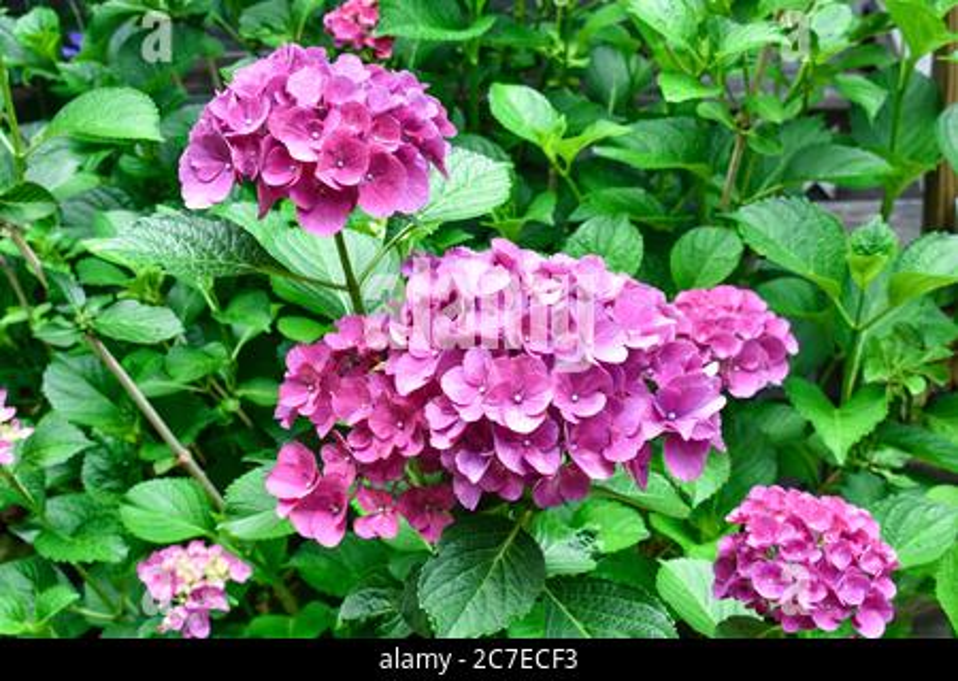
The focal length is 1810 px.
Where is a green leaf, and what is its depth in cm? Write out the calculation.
Pixel: (186, 247)
Edges: (86, 241), (273, 260)
Size in pixels = √((273 − 86)² + (260 − 241)²) = 188 px
Real size ≈ 11.5 cm
Depth = focal length × real size / size in pixels = 1810 × 11.5 / 188 = 110.7 cm
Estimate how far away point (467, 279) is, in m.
1.04
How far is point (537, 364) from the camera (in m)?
1.01
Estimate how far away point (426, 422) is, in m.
1.04
